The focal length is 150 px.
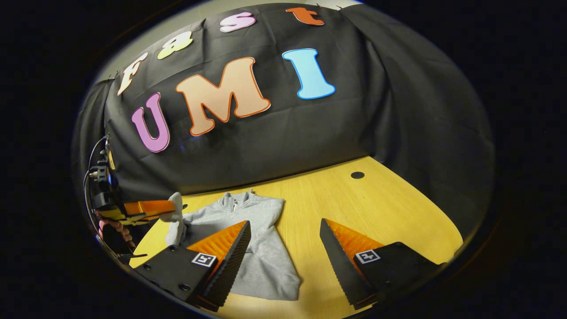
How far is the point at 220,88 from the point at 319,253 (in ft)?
2.317

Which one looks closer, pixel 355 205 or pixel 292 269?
pixel 292 269

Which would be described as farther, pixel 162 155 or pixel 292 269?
pixel 162 155

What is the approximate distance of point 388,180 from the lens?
409 mm

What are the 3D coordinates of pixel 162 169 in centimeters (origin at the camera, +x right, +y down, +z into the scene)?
(-62.7, 3.3, 53.7)

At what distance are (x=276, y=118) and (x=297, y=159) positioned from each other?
0.217 metres

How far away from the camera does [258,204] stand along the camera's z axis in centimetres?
47.5

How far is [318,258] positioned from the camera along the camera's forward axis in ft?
0.758

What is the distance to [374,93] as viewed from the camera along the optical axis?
52.8 cm

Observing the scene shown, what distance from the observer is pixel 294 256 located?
251 mm

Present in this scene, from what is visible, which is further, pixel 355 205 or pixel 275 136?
pixel 275 136

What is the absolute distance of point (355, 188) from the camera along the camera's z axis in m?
0.430

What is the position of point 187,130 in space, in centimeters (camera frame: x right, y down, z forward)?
(-42.9, -16.6, 51.2)

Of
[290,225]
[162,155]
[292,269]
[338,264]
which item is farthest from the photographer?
[162,155]

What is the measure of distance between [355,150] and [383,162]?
0.236 meters

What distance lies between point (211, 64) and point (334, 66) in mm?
561

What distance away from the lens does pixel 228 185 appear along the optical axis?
640 millimetres

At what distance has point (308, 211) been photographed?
39.8 cm

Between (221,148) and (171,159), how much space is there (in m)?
0.293

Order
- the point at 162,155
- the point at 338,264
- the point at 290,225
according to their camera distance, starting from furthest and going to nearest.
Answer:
the point at 162,155 > the point at 290,225 > the point at 338,264

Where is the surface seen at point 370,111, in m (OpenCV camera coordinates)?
(0.429, -0.287, 0.561)

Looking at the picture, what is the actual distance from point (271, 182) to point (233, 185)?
18.4cm

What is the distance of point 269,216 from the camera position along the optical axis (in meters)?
0.378
